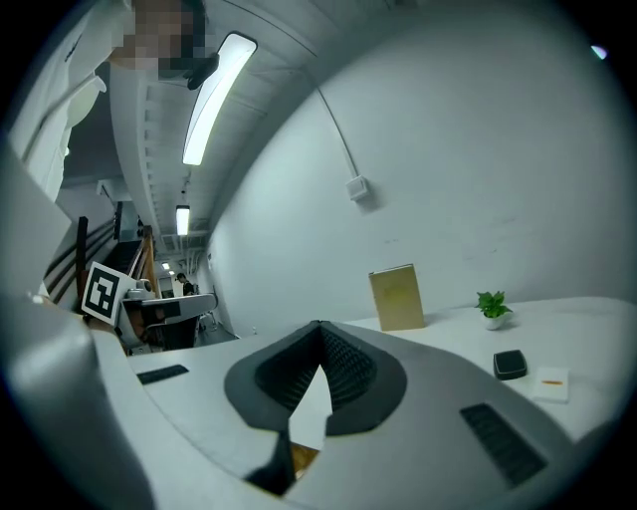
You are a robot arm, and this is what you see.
### which is nearer, pixel x=283, y=137 or the tan book near x=397, y=298
Answer in a sentence.
The tan book near x=397, y=298 is nearer the lens.

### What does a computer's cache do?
It keeps frequently used data close at hand so it can be accessed faster.

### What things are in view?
Gold book-like object, potted plant, small black case, white pad, ceiling lights, gripper

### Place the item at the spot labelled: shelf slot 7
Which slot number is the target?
Slot 7

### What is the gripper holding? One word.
Nothing

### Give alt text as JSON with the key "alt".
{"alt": "Fisheye view of a gripper over a white table with a small potted plant and an upright gold book-like object"}

